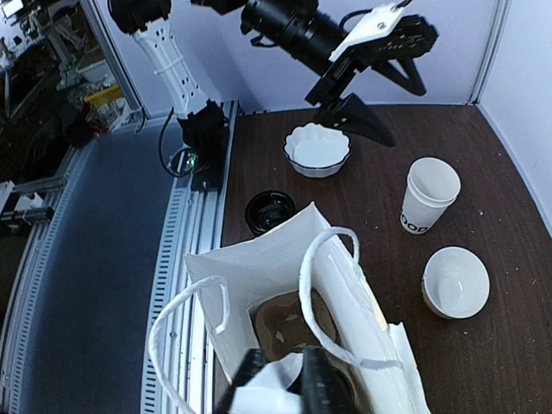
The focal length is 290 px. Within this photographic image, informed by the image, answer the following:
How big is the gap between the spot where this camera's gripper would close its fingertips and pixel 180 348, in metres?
0.42

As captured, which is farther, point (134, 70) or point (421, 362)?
point (134, 70)

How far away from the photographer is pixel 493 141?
0.61 metres

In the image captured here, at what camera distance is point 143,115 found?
78.2cm

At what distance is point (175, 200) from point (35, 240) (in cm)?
43.8

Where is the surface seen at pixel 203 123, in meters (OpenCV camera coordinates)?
(-0.148, -0.157, 0.540)

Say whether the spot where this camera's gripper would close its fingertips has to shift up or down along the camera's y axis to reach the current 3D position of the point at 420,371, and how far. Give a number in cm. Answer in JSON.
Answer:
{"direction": "down", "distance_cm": 20.2}

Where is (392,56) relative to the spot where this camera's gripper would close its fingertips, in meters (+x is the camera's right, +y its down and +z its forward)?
(0.087, -0.171, 0.107)

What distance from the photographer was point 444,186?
438mm

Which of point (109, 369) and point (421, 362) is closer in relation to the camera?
point (421, 362)

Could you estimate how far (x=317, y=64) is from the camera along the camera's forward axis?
10.25 inches

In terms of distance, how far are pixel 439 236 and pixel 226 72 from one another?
24.84 inches

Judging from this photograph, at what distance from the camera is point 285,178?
607 millimetres

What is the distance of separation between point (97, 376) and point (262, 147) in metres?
0.60

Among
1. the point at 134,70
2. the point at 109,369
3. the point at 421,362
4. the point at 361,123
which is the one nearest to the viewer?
the point at 361,123

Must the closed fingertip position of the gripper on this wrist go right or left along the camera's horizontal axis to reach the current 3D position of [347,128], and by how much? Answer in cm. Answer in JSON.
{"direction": "right", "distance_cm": 6.7}

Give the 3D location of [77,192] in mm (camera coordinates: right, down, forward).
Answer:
(-548, -33, 659)

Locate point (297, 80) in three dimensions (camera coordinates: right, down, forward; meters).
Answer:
(0.047, -0.331, 0.731)

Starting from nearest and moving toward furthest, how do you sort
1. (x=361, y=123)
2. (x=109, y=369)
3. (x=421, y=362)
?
(x=361, y=123)
(x=421, y=362)
(x=109, y=369)

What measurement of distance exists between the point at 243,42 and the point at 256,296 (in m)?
0.58

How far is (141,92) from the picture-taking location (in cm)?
73.0

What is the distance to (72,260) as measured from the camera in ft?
1.78

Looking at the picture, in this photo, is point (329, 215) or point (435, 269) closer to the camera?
point (435, 269)

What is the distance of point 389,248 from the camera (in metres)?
0.49

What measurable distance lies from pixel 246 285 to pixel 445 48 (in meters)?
0.76

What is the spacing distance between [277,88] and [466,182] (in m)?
0.53

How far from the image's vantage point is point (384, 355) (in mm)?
193
